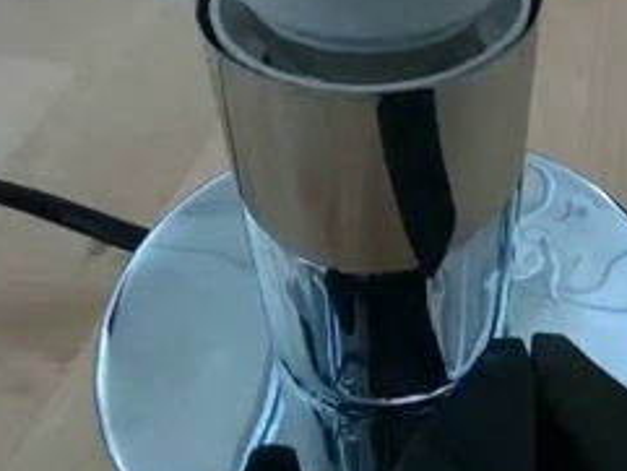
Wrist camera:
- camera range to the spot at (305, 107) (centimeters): 8.3
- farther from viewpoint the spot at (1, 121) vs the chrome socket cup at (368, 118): spot at (1, 121)
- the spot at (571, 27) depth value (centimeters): 22.1
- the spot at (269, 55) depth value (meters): 0.084
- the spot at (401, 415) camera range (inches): 4.6
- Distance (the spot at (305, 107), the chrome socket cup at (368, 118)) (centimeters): 0.6
